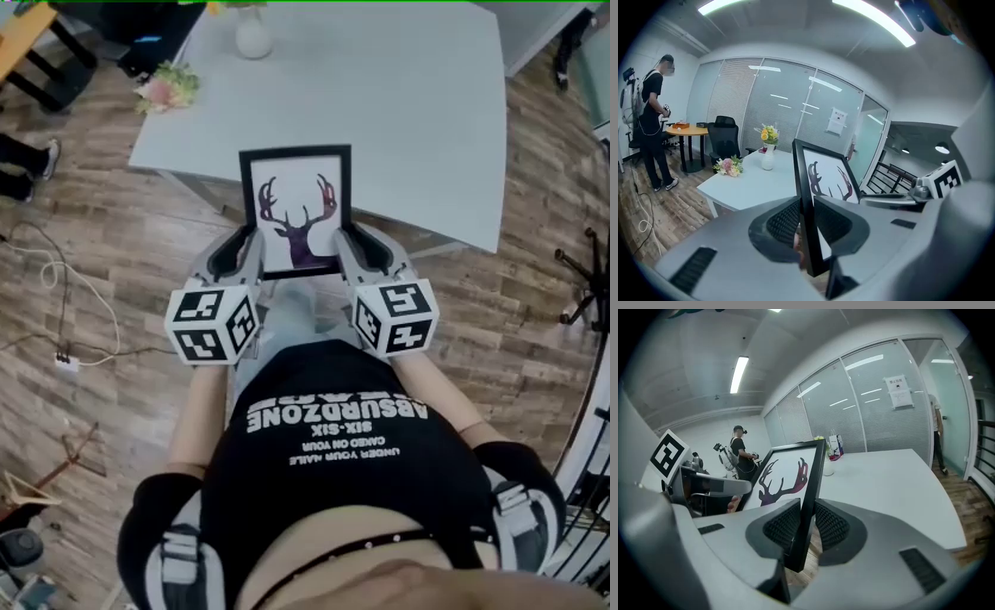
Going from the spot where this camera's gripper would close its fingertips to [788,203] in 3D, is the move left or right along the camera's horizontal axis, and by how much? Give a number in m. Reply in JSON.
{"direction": "left", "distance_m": 0.027}

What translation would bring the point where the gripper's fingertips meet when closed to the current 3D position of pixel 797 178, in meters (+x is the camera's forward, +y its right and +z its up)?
(0.014, -0.020, 0.014)

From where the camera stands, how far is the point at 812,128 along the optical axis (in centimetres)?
158.0

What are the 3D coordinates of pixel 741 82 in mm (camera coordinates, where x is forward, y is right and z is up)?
(1266, -1309, 1400)

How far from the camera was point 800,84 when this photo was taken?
138.4 cm

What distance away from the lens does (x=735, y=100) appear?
1.35 metres

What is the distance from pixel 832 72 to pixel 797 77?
67.8 centimetres

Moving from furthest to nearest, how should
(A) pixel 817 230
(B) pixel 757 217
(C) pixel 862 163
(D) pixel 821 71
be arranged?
1. (C) pixel 862 163
2. (D) pixel 821 71
3. (A) pixel 817 230
4. (B) pixel 757 217

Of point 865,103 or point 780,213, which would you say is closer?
point 780,213

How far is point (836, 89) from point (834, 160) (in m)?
1.82

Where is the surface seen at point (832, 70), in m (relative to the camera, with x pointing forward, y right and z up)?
(1.322, 0.514, 1.558)

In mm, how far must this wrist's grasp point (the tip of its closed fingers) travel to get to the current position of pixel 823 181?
36

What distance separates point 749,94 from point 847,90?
6.189 feet

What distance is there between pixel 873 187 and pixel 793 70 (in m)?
3.29

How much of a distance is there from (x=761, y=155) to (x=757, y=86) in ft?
4.71

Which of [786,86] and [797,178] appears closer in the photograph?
[797,178]

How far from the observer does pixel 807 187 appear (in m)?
0.12

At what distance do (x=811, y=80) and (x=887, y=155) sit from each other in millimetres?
4050

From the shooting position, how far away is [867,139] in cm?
187.4

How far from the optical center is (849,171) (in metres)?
0.18

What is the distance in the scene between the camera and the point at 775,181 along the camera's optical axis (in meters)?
0.53

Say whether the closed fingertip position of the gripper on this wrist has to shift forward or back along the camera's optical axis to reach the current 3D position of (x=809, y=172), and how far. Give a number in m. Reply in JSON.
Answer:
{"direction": "forward", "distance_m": 0.026}

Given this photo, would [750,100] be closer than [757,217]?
No

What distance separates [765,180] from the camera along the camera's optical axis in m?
0.50

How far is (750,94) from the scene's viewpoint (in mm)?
1352

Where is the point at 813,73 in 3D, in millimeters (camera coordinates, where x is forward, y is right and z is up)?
(1340, 136, 1469)

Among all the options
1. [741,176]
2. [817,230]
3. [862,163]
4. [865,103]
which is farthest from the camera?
[862,163]
